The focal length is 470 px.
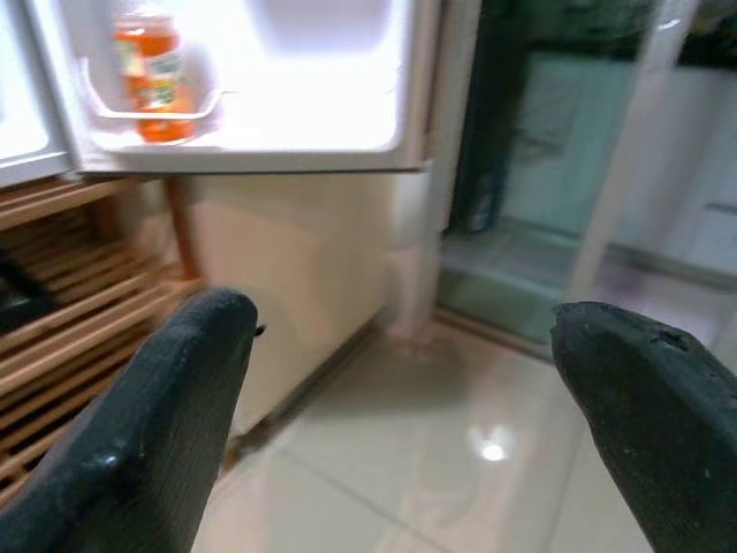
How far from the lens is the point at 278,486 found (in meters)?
0.907

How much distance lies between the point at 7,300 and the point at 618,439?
0.741m

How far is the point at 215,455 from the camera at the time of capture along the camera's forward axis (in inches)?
3.33

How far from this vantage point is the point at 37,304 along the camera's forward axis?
0.621m

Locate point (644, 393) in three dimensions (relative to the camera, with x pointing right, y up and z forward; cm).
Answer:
(4.3, -1.9, 7.2)

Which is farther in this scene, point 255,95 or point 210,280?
point 210,280

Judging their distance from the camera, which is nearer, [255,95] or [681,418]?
[681,418]

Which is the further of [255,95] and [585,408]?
[255,95]

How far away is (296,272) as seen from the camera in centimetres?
88.5

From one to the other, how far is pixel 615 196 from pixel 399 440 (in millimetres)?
703

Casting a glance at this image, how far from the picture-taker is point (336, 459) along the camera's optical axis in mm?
959

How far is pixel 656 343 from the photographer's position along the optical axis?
7.2cm

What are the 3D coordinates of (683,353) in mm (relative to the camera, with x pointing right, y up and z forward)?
(48, -12, 70)

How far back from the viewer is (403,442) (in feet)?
3.275

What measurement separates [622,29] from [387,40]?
34.13 inches

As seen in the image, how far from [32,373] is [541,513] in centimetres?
88.3

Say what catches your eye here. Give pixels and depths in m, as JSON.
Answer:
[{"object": "orange bottle", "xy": [147, 70], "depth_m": 0.463}]

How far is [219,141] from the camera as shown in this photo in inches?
19.99
